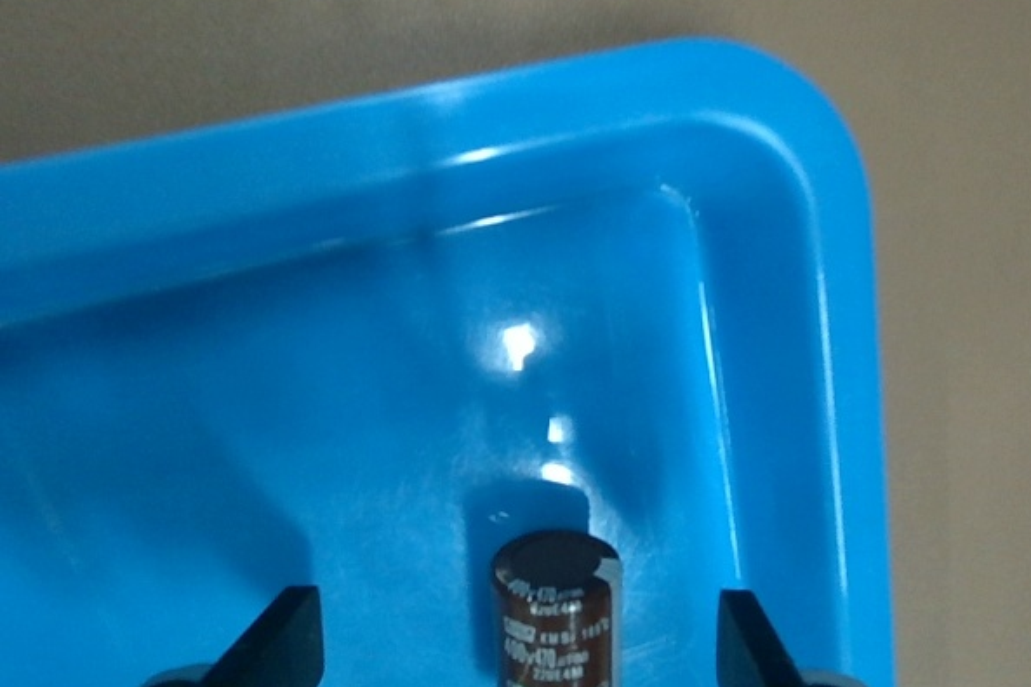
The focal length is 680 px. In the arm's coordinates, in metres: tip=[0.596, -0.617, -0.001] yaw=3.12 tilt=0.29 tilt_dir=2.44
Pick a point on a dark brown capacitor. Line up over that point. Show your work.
Dark brown capacitor: pixel (560, 660)
Going straight down, the gripper lands at: (519, 625)
Offset right in the picture ~ 0.005 m
Offset up in the picture ~ 0.008 m (measured in the arm's xy plane; from this camera angle, the point appears below the landing spot)
Picture right, in the arm's axes = (cos(yaw), sin(yaw)) = (cos(3.12), sin(3.12)) = (-1.000, 0.022)
Picture up, in the arm's axes = (-sin(yaw), cos(yaw)) = (-0.022, -1.000)
Move = offset right * picture right + offset up * picture up = 0.005 * (-1.000, 0.022) + 0.008 * (-0.022, -1.000) = (-0.005, -0.008) m
Goal = tip + move = (0.596, -0.617) + (-0.005, -0.008) = (0.591, -0.625) m
Length of the move = sqrt((-0.005)**2 + (-0.008)**2) = 0.009 m
Lined up to begin with (within 0.02 m)? 0.009 < 0.02, so yes
